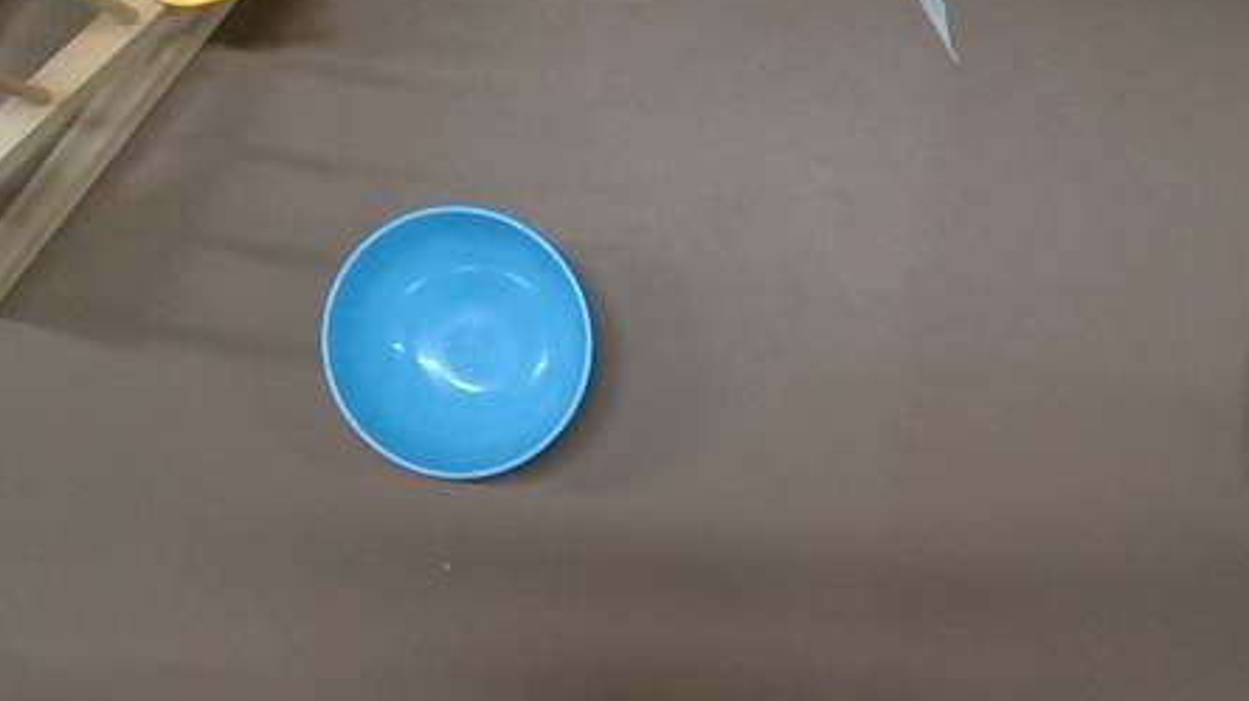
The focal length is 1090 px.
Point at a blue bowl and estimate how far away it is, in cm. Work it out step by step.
Location: (454, 330)
Edge pixels: (361, 246), (552, 437)
Size in the image = √((552 − 361)² + (437 − 246)²) = 270 px
Physical size ≈ 13.4 cm
Distance = focal length × physical size / size in the image = 1090 × 13.4 / 270 = 54.1 cm
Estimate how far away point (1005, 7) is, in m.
0.577
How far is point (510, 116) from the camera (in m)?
0.583
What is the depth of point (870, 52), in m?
0.579
